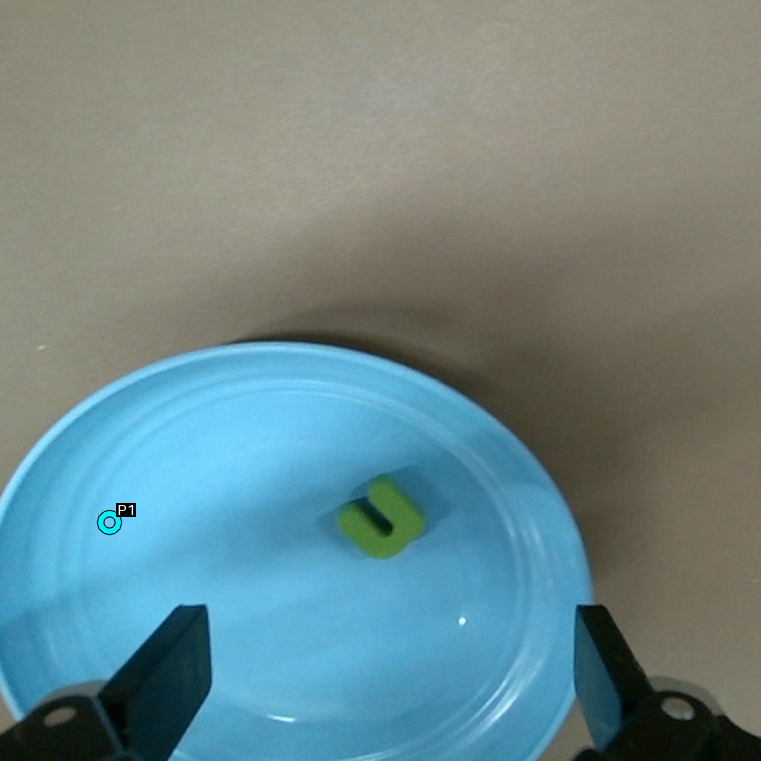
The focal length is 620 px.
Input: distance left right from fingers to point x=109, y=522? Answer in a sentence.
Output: It's 0.099 metres to the left.
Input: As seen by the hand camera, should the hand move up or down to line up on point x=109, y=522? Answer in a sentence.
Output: I'd say up.
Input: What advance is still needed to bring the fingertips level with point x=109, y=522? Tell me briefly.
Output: Something like 0.044 metres.
